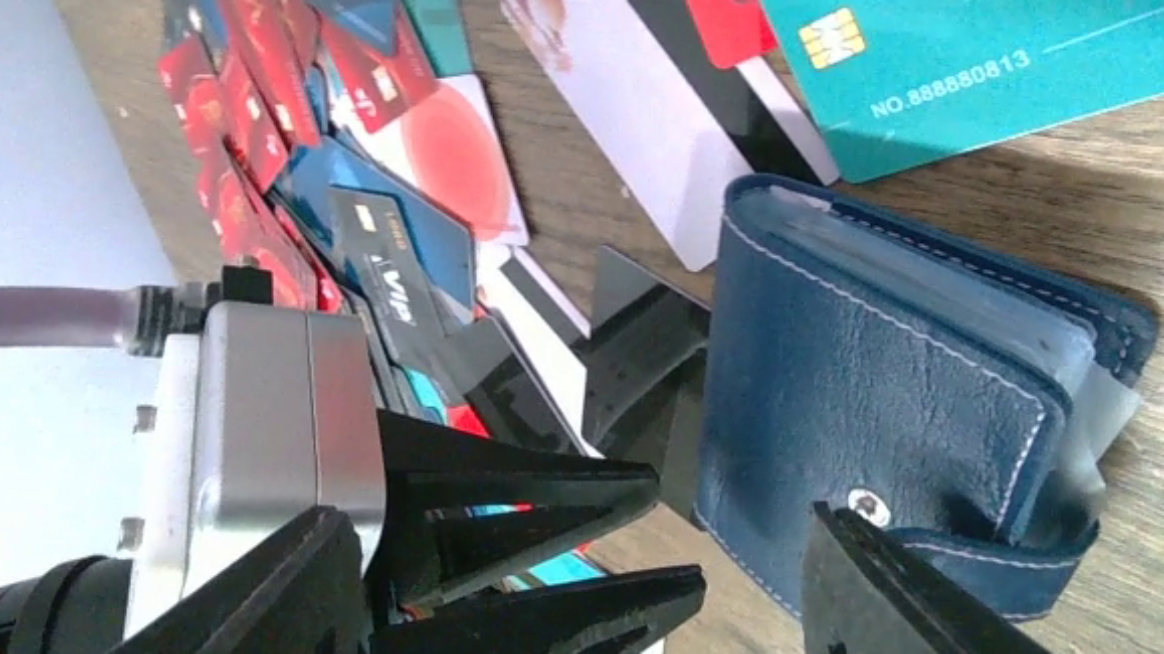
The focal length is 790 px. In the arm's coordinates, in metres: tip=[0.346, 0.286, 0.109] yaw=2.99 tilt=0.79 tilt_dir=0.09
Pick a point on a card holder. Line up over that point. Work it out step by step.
Card holder: at (865, 395)
Spot straight below the gripper: (874, 294)
Offset right in the picture ~ 0.004 m
Offset up in the picture ~ -0.021 m
Picture right, in the arm's axes = (cos(yaw), sin(yaw)) = (cos(2.99), sin(2.99)) = (-0.989, 0.151)
Picture up, in the arm's axes = (-sin(yaw), cos(yaw)) = (-0.151, -0.989)
Move = offset right * picture right + offset up * picture up = 0.004 * (-0.989, 0.151) + (-0.021) * (-0.151, -0.989) = (-0.001, 0.021) m
Goal = tip + move = (0.346, 0.286) + (-0.001, 0.021) = (0.345, 0.307) m
Length of the move = sqrt((-0.001)**2 + 0.021**2) = 0.021 m
Already lined up (within 0.02 m)? 0.021 >= 0.02, so no
